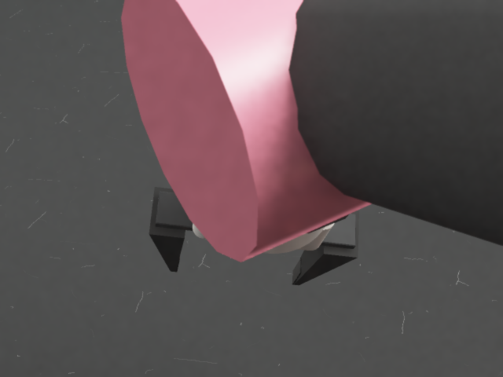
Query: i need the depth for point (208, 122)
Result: 11.8 in.
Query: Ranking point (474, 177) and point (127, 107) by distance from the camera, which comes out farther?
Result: Point (127, 107).
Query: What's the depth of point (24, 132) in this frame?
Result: 39.5 in.
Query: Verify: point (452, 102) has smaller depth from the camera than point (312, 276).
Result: Yes.
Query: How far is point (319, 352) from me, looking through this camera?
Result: 27.4 in.
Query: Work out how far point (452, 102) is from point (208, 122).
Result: 4.2 in.
